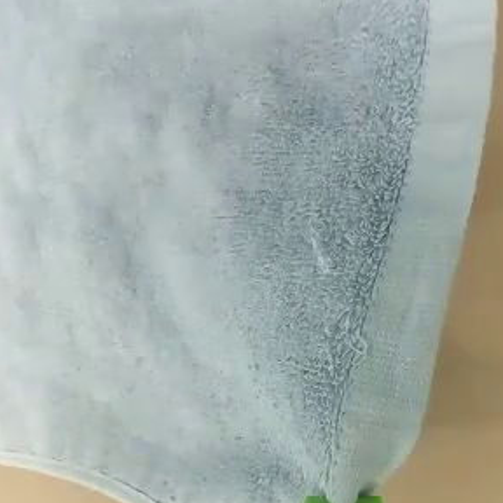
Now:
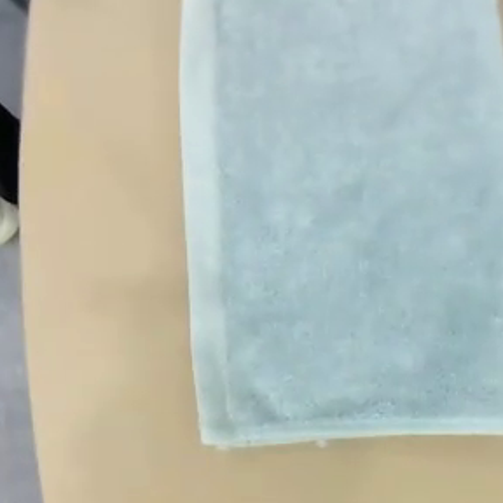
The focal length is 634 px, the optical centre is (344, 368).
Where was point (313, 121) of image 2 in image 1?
out of view
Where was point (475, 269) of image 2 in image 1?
[9, 304]
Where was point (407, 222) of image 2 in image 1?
out of view
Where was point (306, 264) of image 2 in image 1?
out of view
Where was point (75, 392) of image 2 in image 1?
out of view
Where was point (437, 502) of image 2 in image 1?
out of view
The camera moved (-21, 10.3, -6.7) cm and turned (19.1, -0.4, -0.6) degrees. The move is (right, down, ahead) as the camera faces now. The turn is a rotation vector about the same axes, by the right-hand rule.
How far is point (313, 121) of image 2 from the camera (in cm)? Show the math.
Same point in image 1: out of view, so can't triangulate
Depth by eye ≈ 32.3 cm
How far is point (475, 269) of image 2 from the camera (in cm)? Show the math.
Same point in image 1: (9, 304)
Lens distortion: too large to triangulate
Depth by eye ≈ 31.2 cm
